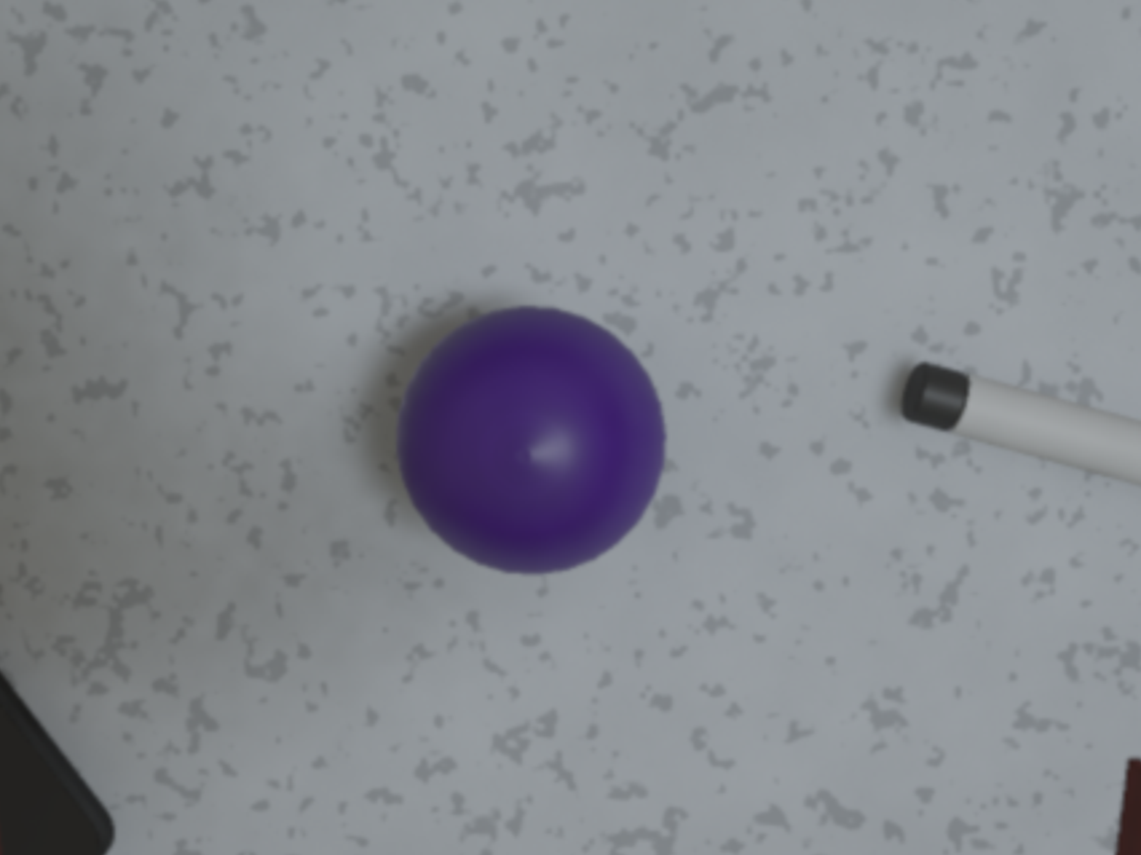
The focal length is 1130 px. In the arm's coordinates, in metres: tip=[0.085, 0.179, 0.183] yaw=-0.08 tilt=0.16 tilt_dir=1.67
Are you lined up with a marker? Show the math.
Marker: pixel (1112, 446)
Where the gripper would land: (577, 527)
Error right in the picture ≈ 0.138 m
Error up in the picture ≈ 0.014 m
Picture right, in the arm's axes = (cos(yaw), sin(yaw)) = (cos(-0.08), sin(-0.08)) = (0.997, -0.080)
Picture up, in the arm's axes = (-sin(yaw), cos(yaw)) = (0.080, 0.997)
Move = error right × picture right + error up × picture up = 0.138 × (0.997, -0.080) + 0.014 × (0.080, 0.997) = (0.139, 0.003) m
New position = tip + move = (0.085, 0.179) + (0.139, 0.003) = (0.224, 0.182) m
Distance to move = √(0.139² + 0.003²) = 0.139 m
Lined up (within 0.02 m)? 0.139 ≥ 0.02, so no
